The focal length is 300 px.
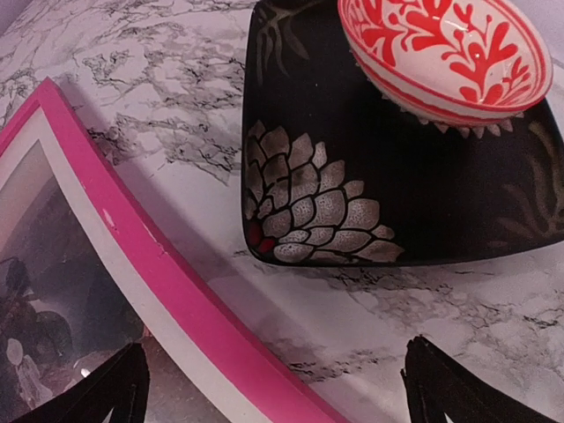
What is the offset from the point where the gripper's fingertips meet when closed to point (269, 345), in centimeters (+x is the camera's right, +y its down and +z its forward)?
(-0.4, 1.8, 5.1)

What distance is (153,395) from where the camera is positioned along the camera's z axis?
0.137 meters

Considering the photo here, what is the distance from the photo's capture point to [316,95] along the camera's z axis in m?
0.172

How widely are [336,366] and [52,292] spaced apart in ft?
0.597

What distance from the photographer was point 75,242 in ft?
0.548

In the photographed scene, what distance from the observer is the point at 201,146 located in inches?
7.30

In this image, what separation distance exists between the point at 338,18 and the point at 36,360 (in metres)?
0.324

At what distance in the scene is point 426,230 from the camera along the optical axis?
13.5 centimetres

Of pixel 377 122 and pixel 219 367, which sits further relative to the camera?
pixel 377 122

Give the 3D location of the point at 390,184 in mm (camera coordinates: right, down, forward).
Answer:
(60, -13, 150)

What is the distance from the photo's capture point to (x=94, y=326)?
0.149m

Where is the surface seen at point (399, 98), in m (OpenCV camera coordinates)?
(0.054, -0.048, 0.118)

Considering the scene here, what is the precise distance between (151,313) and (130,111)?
5.89 inches

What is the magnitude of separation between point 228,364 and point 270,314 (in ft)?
0.113

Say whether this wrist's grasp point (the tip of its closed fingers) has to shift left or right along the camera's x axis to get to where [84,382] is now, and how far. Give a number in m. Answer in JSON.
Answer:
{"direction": "left", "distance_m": 0.053}

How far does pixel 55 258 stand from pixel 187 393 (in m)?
0.124

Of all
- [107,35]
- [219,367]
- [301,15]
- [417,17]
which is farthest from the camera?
[107,35]

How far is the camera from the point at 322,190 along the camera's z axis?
0.501 ft

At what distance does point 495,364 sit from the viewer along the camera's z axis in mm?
121

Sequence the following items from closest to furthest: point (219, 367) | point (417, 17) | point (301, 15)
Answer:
point (219, 367) → point (417, 17) → point (301, 15)

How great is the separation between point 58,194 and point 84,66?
150 mm

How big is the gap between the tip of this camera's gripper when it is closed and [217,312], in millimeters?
50

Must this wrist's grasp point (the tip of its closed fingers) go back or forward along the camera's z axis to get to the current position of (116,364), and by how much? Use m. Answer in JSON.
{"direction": "back", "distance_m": 0.020}

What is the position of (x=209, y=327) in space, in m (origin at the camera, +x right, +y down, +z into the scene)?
(-0.031, 0.055, 0.133)

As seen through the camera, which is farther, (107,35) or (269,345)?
(107,35)

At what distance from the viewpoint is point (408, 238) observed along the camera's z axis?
13.3 cm

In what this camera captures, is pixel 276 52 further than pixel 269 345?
Yes
